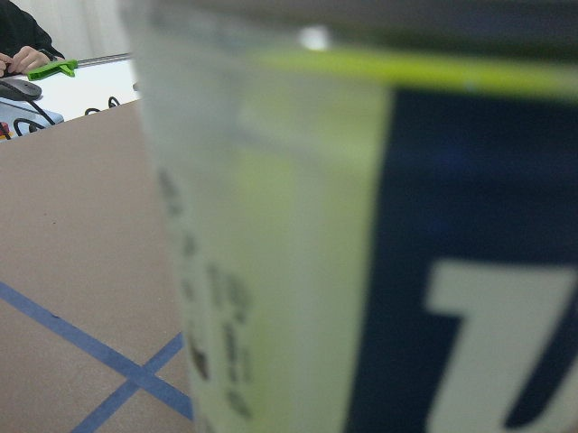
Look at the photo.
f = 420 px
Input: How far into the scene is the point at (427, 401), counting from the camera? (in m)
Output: 0.141 m
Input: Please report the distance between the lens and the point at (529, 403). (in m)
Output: 0.160 m
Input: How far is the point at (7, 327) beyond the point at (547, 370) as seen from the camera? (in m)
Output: 0.110 m
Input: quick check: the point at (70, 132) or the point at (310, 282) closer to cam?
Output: The point at (310, 282)
